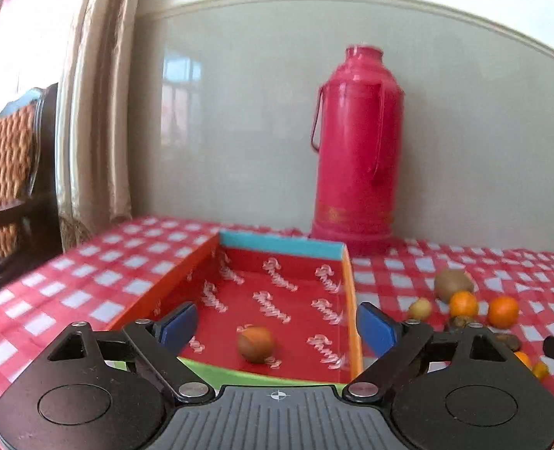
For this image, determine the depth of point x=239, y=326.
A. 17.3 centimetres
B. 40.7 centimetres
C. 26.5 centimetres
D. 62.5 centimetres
C.
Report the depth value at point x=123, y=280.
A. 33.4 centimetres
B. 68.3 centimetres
A.
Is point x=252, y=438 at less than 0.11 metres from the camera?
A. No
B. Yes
B.
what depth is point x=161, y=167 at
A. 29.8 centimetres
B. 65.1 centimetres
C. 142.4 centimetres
B.
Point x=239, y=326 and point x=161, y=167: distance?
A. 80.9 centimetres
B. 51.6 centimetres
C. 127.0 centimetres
B.
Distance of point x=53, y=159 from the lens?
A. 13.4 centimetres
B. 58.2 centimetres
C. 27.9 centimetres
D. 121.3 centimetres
B.
